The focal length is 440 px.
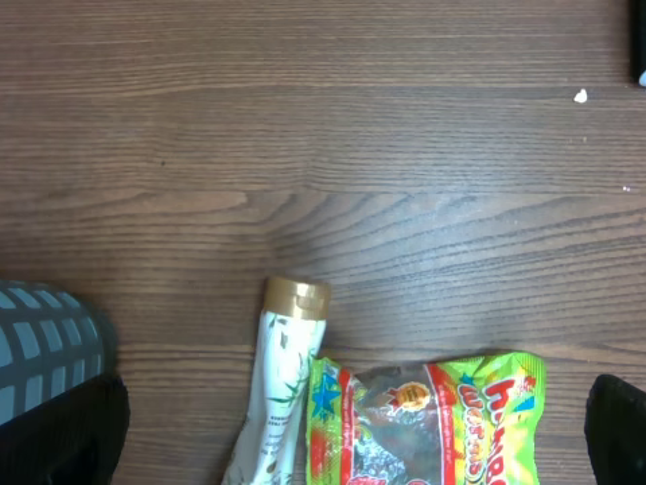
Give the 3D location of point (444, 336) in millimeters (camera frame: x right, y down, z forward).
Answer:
(98, 75, 344)

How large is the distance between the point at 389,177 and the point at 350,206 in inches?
1.58

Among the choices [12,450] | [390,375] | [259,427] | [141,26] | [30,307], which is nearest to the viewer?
[12,450]

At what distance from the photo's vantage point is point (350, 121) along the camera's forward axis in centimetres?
36.0

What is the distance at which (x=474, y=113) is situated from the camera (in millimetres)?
354

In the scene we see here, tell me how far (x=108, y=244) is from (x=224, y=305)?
106mm

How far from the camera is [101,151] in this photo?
1.213 feet

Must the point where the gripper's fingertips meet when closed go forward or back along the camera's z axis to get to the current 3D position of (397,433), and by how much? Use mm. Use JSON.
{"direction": "forward", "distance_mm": 211}

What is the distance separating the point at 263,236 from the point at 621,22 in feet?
1.155

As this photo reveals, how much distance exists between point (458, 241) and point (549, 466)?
19.3 centimetres

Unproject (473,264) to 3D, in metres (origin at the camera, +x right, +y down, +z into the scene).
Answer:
(0.122, 0.018, 0.346)

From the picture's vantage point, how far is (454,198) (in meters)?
0.351

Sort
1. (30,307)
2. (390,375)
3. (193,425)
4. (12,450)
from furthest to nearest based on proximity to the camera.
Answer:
(193,425)
(390,375)
(30,307)
(12,450)

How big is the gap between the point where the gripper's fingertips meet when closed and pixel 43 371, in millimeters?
220

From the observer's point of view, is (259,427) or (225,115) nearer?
(259,427)

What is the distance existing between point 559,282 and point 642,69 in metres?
0.185

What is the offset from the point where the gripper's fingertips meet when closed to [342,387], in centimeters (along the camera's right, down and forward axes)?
(0.9, 6.9, 21.4)

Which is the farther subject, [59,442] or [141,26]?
[141,26]

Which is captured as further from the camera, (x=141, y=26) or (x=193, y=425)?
(x=141, y=26)

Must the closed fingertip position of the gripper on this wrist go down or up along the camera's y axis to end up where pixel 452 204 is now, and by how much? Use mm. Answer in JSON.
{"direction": "up", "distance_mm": 65}

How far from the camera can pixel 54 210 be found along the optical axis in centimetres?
36.9

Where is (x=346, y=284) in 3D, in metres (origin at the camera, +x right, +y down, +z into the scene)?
(0.019, 0.034, 0.351)

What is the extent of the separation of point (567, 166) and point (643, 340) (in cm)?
15.4

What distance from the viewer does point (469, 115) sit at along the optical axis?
13.94 inches

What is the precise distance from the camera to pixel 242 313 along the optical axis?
35.4cm

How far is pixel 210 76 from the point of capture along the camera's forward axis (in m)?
0.369

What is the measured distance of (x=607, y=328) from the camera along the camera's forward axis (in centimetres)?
33.7
